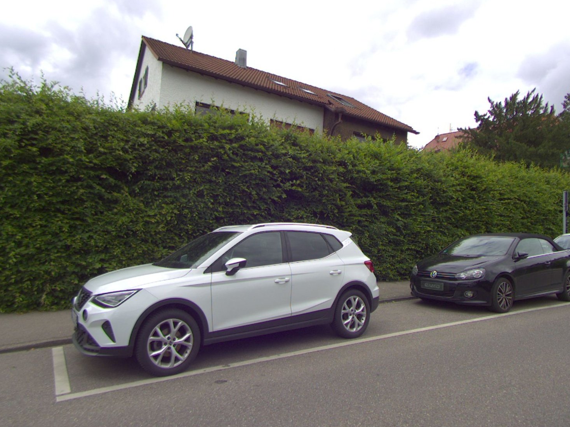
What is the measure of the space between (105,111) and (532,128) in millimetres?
36126

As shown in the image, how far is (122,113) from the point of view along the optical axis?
309 inches

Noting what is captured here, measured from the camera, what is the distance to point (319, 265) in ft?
16.4

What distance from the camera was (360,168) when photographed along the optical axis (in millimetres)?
10747

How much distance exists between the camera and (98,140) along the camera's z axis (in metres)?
7.48

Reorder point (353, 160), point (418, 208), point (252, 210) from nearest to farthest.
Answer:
point (252, 210) < point (353, 160) < point (418, 208)

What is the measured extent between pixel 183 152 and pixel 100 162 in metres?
1.67

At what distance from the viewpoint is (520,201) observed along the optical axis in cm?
1465

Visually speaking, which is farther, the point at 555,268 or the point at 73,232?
the point at 555,268

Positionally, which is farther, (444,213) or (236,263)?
(444,213)

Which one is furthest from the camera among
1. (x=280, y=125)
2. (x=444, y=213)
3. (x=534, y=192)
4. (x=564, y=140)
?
(x=564, y=140)

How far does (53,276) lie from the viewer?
6.72 meters

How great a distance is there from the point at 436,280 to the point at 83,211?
264 inches

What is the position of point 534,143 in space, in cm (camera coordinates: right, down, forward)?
(2023, -543, 3181)

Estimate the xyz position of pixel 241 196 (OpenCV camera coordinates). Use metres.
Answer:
(-0.99, -0.37, 8.57)

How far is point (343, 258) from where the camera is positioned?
211 inches

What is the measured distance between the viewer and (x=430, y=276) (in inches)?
287

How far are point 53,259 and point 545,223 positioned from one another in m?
17.4

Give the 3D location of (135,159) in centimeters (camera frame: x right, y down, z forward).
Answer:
(-310, -107, 780)

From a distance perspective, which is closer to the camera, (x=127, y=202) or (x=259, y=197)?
(x=127, y=202)

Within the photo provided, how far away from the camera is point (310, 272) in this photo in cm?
490

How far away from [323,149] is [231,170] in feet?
9.41

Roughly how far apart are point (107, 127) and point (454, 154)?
1182 cm
